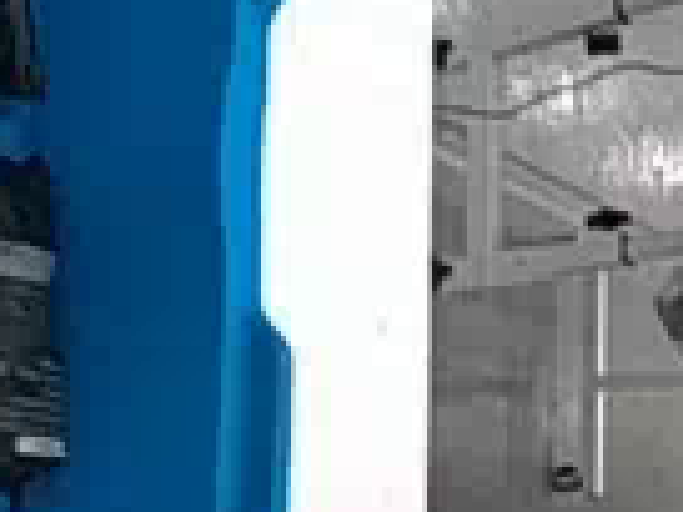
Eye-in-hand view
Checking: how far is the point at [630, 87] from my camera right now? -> Around 107.8in.
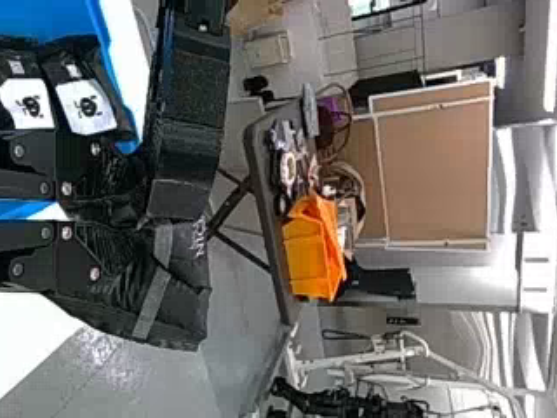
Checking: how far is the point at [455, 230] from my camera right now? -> Around 133.7in.
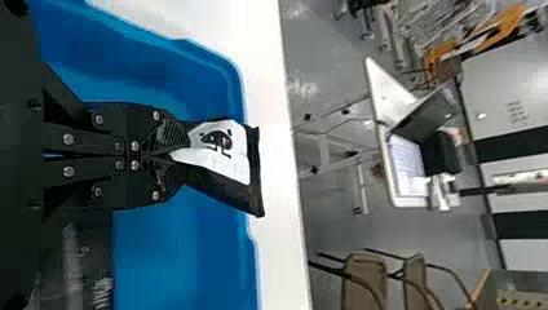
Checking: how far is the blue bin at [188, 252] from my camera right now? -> Around 12.1in.
